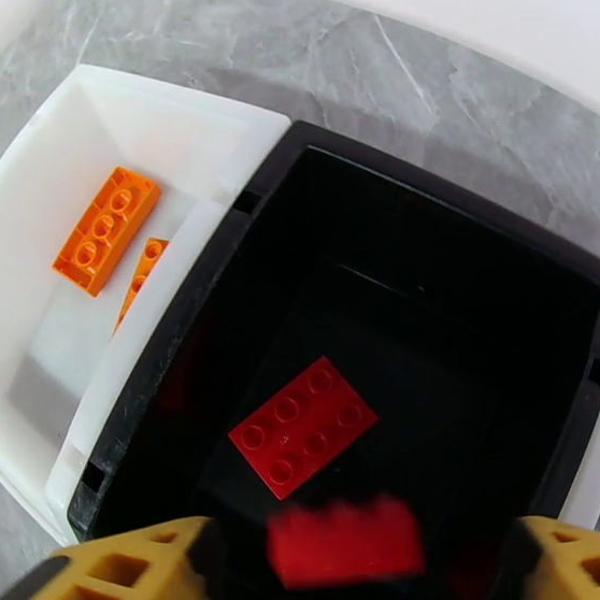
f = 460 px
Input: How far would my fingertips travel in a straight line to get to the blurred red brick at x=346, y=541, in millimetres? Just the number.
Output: 57
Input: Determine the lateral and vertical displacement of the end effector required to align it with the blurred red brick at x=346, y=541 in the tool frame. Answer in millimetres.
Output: 7 to the left / 47 down
